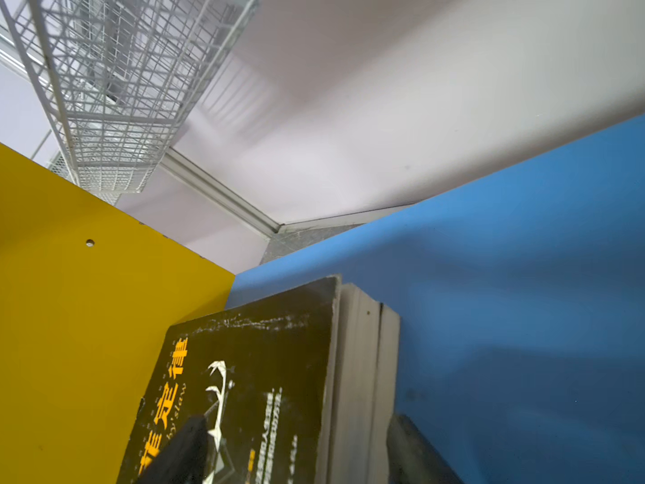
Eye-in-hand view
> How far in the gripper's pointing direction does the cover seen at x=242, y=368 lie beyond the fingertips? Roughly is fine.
5 centimetres
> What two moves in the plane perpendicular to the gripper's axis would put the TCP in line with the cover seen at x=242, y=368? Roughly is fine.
3 centimetres left, 3 centimetres down
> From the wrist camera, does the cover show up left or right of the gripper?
Left
